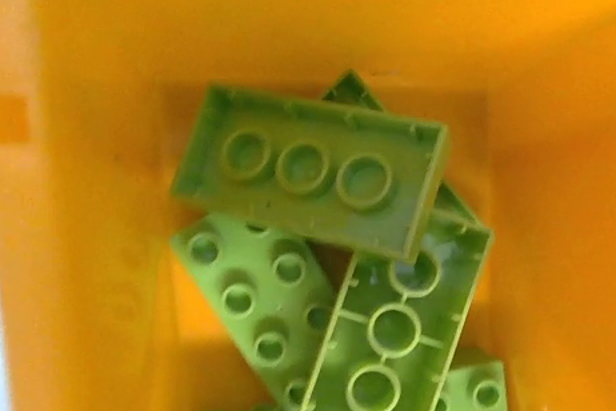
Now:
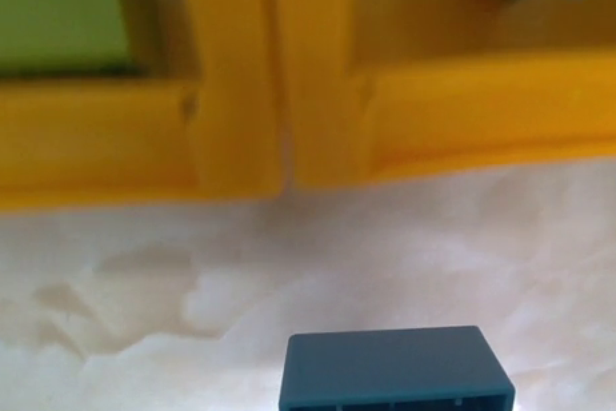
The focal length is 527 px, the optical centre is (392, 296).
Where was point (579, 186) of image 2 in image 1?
out of view
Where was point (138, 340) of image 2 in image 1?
out of view
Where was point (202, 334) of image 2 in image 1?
out of view
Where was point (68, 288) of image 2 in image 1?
out of view
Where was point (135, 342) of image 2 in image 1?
out of view
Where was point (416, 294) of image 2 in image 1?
out of view
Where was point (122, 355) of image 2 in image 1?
out of view
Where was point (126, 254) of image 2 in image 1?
out of view
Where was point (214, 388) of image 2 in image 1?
out of view
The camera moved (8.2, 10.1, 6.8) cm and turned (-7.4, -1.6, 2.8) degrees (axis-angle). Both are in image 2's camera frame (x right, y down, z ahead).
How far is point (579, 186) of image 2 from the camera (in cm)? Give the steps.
Match in image 1: out of view, so can't triangulate
Estimated depth ≈ 15.4 cm
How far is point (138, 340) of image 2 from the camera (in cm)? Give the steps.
Match in image 1: out of view, so can't triangulate
Estimated depth ≈ 14.0 cm
